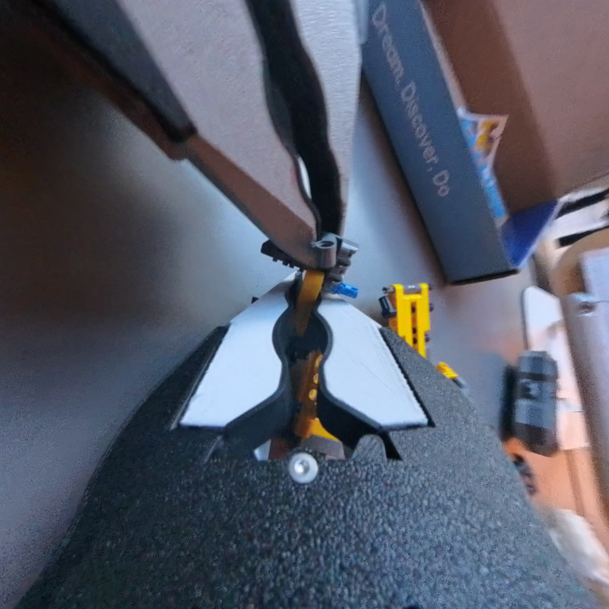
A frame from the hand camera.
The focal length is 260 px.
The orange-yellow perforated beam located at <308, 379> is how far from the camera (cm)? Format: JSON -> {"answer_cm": 13}
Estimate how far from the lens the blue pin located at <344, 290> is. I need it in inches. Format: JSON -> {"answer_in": 5}
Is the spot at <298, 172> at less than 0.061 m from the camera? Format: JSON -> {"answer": false}
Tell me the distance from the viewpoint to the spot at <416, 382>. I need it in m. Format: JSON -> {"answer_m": 0.08}
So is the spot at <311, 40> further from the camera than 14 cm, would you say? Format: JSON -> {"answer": false}
